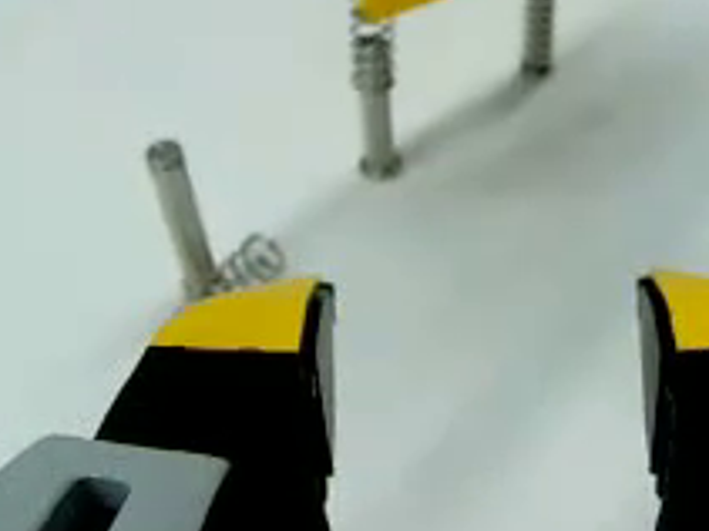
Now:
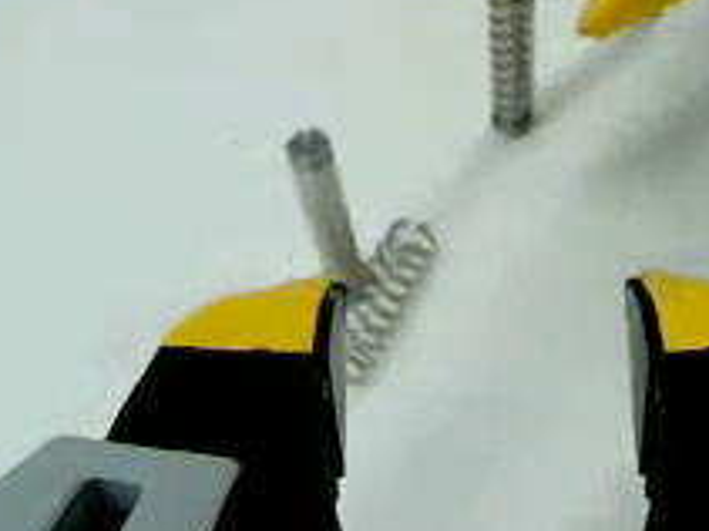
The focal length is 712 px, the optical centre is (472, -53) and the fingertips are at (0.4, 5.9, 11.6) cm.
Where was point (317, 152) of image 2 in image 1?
[168, 158]
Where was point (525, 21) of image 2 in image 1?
[382, 61]
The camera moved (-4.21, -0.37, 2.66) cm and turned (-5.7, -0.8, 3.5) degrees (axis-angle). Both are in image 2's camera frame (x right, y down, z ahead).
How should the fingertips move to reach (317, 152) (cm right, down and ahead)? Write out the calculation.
Match in image 1: (168, 158)
Lens distortion: too large to triangulate
Depth by eye ≈ 16.2 cm
Right of the camera ≈ -3.7 cm
Down from the camera ≈ 4.9 cm
From the fingertips = (right, down, depth) − fingertips = (-3.7, 4.9, 16.2) − (0.4, 5.9, 11.6) = (-4.1, -1.0, 4.6) cm
If I closed now, would that point be between the fingertips? no
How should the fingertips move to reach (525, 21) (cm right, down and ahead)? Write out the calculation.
Match in image 1: (382, 61)
Lens distortion: small
With the camera's turn undone = (382, 61) rotated by (5.7, 0.8, -3.5) degrees = (398, -6)
Parallax in x = 398 − 525 = -127 px
Pixels from centre = 398 − 472 = -74 px
Depth = (focal length × move right − pixels from centre × move ahead) ÷ parallax = (712 × (-4.21) − (-74) × 2.66) ÷ (-127) = (-2997.52 − (-196.84)) ÷ (-127) = -2800.68 ÷ (-127) = 22.1 cm
Right of the camera = (x − centre x) × depth ÷ focal length = (525 − 472) × 22.1 ÷ 712 = 1.6 cm
Down from the camera = (y − centre y) × depth ÷ focal length = (21 − (-53)) × 22.1 ÷ 712 = 2.3 cm
From the fingertips = (right, down, depth) − fingertips = (1.6, 2.3, 22.1) − (0.4, 5.9, 11.6) = (1.2, -3.6, 10.5) cm
If I closed now, would that point be between the fingertips? no
